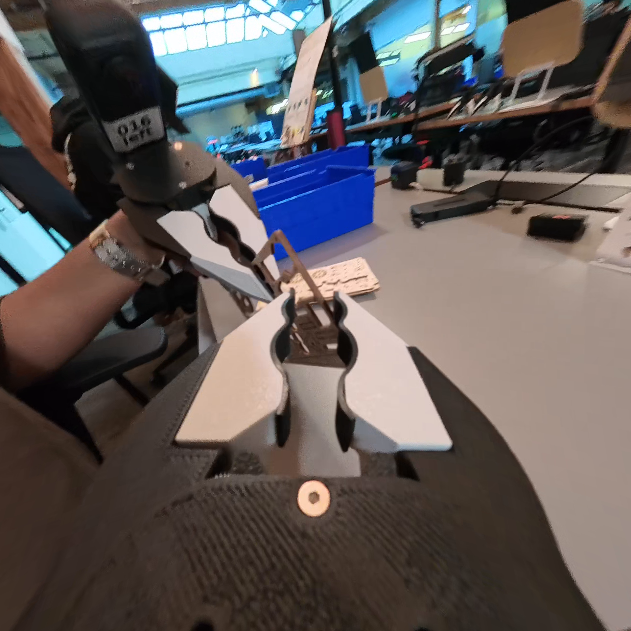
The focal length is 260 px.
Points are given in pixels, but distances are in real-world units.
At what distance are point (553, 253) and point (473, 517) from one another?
424 mm

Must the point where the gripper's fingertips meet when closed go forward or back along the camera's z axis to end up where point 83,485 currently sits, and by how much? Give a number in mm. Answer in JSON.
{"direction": "forward", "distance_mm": 64}

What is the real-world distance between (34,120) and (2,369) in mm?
1660

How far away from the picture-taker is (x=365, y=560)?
43 mm

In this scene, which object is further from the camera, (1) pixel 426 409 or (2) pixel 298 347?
(2) pixel 298 347

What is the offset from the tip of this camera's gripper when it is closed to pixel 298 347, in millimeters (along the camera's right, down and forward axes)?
(-13, 39, 52)

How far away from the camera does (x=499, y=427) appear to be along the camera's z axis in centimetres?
19.1

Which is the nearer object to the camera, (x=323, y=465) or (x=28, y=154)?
(x=323, y=465)

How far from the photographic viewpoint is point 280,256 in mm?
511

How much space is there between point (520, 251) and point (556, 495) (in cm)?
31.8

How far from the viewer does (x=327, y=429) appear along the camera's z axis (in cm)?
22.0

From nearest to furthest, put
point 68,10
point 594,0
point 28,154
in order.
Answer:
point 68,10 < point 28,154 < point 594,0

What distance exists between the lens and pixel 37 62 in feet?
13.557

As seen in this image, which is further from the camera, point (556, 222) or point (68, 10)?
point (556, 222)

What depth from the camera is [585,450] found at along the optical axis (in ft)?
0.555

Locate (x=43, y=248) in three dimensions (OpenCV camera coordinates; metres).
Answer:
(-3.925, -0.961, 3.821)

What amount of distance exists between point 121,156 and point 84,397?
1794mm

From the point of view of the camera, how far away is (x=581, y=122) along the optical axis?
1410 millimetres

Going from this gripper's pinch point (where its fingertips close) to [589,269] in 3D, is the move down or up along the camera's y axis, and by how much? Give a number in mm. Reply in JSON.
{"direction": "up", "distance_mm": 38}

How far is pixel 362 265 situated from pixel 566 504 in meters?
0.323

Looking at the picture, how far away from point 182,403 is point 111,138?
0.684ft

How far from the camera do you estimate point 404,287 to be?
0.357m

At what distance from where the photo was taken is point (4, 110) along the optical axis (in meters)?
1.178

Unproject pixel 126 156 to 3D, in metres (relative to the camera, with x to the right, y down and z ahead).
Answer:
(-0.144, -0.121, 0.201)

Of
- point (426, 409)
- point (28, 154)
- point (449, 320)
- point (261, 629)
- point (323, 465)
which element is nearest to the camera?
point (261, 629)

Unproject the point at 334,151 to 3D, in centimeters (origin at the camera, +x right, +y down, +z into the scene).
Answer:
(6.7, -58.3, 94.0)

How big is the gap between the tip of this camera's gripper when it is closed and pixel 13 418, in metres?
0.255
